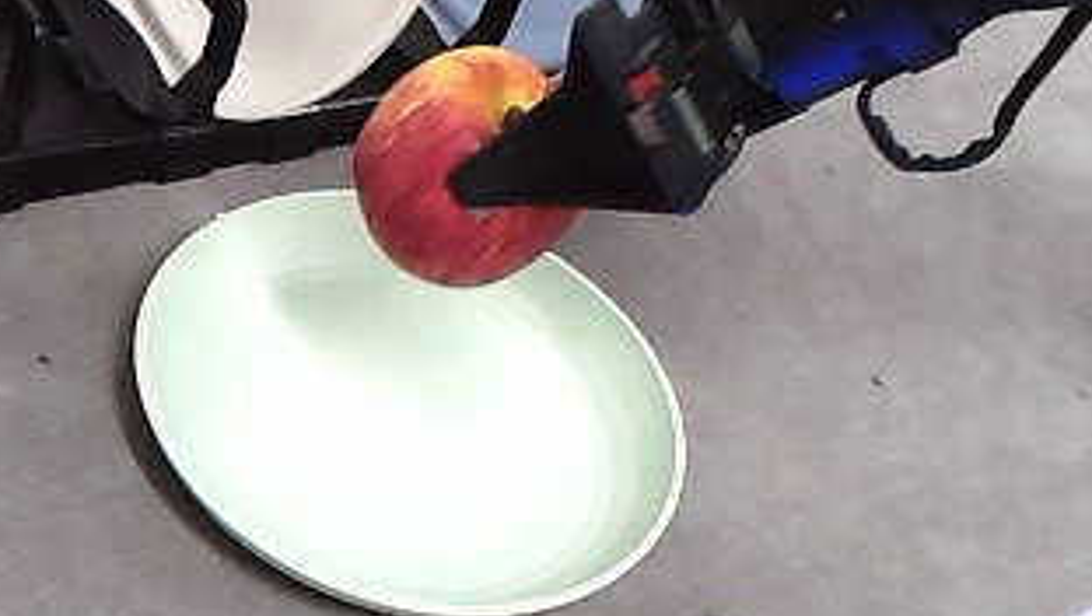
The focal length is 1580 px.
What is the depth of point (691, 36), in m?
0.465
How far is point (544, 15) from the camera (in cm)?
70.7
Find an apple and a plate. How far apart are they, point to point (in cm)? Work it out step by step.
Apple: pixel (456, 166), depth ≈ 50.3 cm
Plate: pixel (411, 407), depth ≈ 57.5 cm
Gap across the image ≈ 8.2 cm
Depth gap = 57.5 - 50.3 = 7.2 cm
Straight-line distance = √(gap across the image² + depth gap²) = √(8.2² + 7.2²) = 10.9 cm
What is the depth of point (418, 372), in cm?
58.7
